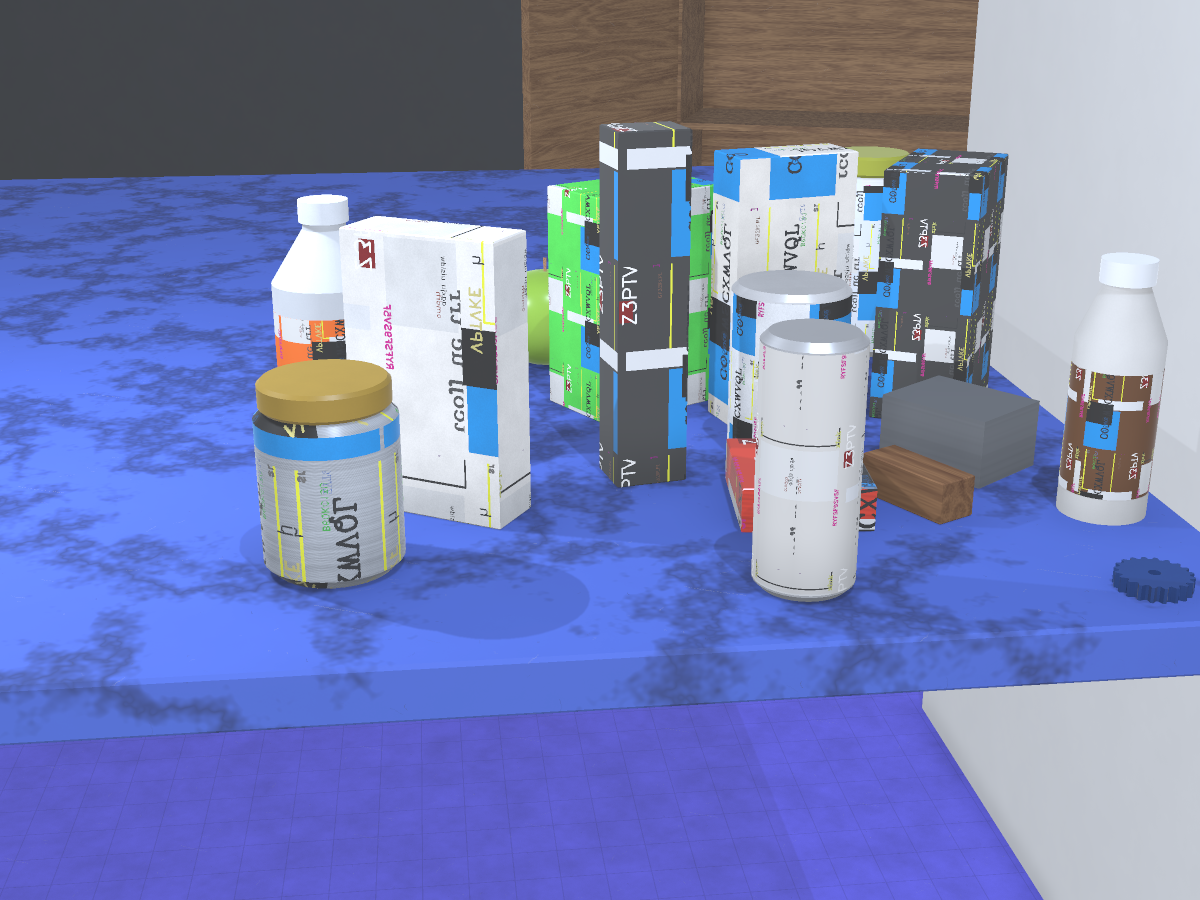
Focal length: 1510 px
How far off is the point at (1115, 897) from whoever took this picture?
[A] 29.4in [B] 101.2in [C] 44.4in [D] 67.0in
[D] 67.0in
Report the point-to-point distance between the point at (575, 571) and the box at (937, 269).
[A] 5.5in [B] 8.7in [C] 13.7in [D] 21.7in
[C] 13.7in
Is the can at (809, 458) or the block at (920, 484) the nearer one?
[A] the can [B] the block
[A] the can
